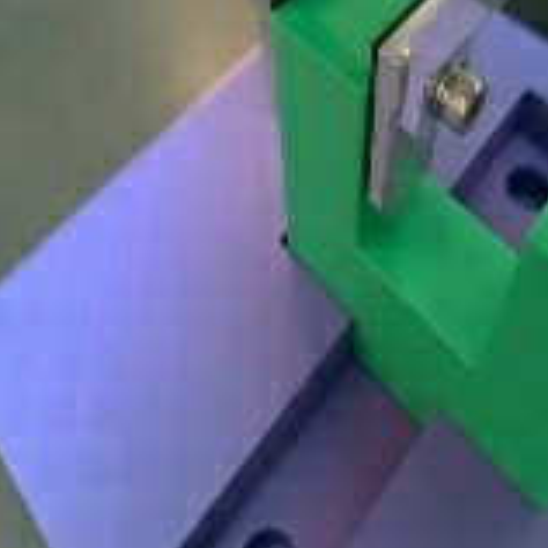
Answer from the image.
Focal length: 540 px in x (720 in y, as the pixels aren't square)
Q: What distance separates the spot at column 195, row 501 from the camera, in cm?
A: approx. 15.8 cm
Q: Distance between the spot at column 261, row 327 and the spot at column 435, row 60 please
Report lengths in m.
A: approx. 0.093 m
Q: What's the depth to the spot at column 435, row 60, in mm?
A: approx. 107 mm
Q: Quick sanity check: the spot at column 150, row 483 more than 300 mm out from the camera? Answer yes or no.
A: no
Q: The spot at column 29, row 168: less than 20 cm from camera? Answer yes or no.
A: no
